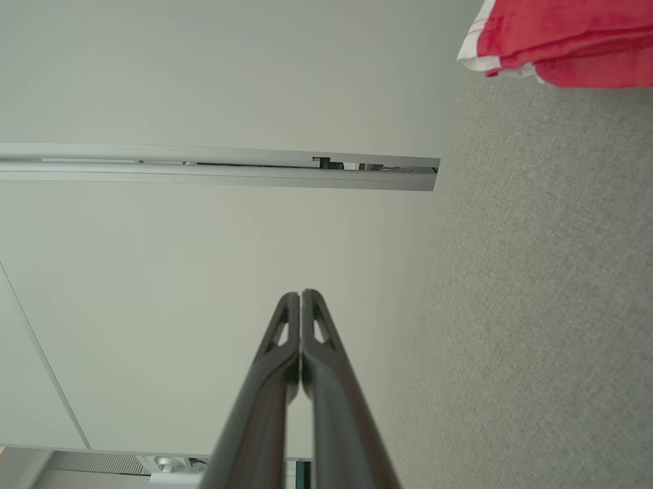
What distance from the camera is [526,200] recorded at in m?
0.229

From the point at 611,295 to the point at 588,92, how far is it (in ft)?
0.348

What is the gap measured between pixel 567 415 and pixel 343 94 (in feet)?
1.931

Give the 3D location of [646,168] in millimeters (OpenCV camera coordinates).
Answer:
(137, -32, 152)

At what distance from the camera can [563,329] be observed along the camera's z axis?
184 mm

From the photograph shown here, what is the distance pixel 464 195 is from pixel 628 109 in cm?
15.9

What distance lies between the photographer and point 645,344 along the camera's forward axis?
0.142 m

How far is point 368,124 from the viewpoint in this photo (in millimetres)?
650

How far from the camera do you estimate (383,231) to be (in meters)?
0.734

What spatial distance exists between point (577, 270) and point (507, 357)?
76 millimetres

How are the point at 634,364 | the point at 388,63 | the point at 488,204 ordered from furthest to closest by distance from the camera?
the point at 388,63
the point at 488,204
the point at 634,364

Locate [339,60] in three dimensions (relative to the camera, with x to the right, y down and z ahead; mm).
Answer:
(20, -320, 610)

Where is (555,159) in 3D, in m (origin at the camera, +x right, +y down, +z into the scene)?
(0.132, -0.049, 0.206)

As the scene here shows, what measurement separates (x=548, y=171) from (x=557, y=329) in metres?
0.093

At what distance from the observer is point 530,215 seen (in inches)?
8.71

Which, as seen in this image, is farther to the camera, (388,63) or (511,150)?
(388,63)

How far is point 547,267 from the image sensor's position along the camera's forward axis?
0.662 ft

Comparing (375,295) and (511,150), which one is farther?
(375,295)

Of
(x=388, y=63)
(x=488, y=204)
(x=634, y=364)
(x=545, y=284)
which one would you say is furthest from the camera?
(x=388, y=63)

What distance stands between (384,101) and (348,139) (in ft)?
0.301

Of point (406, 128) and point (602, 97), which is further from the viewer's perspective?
point (406, 128)

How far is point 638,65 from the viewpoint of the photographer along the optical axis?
152 millimetres

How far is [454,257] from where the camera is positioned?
325 mm
